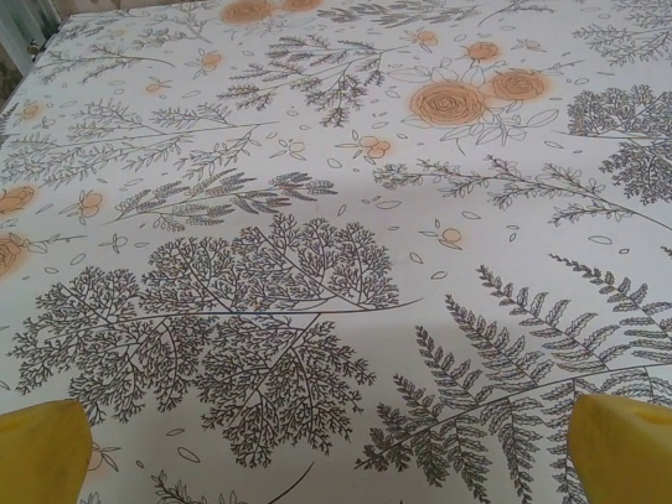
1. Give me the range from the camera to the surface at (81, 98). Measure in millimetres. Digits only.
298
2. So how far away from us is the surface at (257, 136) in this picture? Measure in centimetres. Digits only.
25.7
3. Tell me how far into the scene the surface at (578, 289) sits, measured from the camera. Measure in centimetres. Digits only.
18.5
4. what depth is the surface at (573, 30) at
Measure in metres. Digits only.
0.296
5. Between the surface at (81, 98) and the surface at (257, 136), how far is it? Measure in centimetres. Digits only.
13.1
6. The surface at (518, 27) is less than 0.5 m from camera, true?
yes
